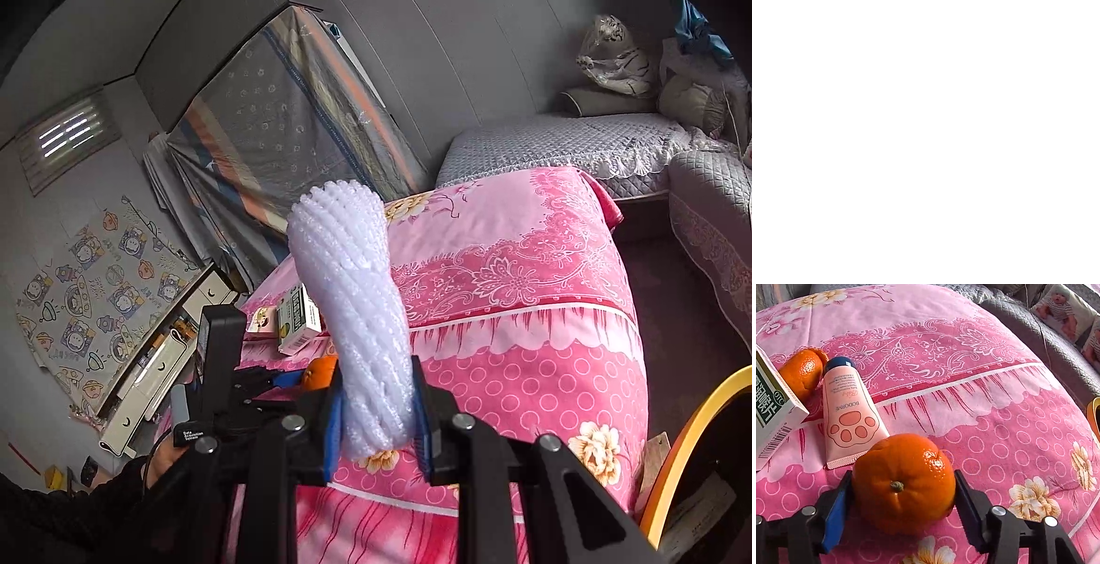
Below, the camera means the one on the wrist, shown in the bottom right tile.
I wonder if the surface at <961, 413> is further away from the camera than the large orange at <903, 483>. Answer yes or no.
Yes.
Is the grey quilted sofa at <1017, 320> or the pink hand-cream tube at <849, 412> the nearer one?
The pink hand-cream tube.
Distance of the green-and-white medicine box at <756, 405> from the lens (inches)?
4 in.
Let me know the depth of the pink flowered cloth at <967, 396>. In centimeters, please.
18 cm.
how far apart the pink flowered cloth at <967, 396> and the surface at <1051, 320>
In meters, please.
1.22 m.
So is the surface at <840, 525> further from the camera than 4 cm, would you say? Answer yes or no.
Yes.
